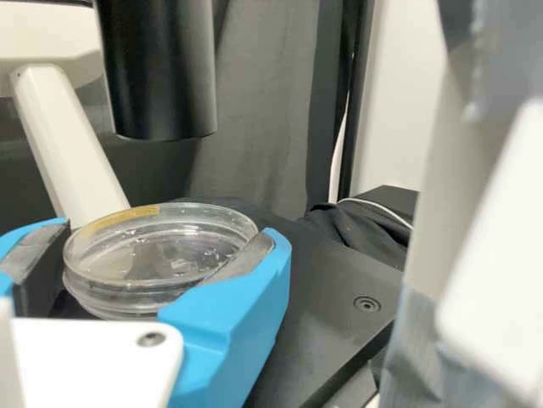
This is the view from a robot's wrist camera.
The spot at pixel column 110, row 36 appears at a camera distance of 12.2 cm.
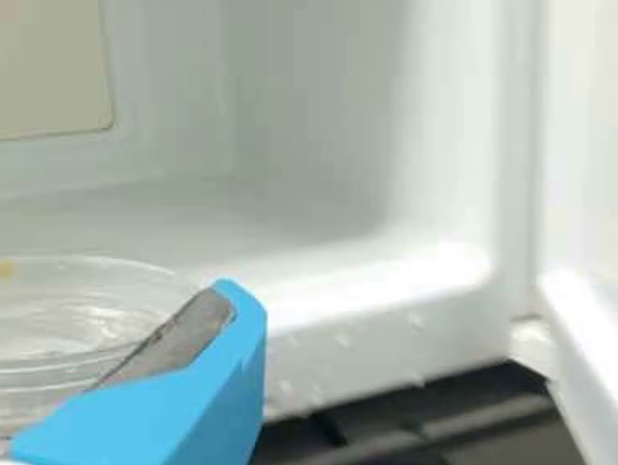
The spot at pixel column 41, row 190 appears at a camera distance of 44.4 cm.
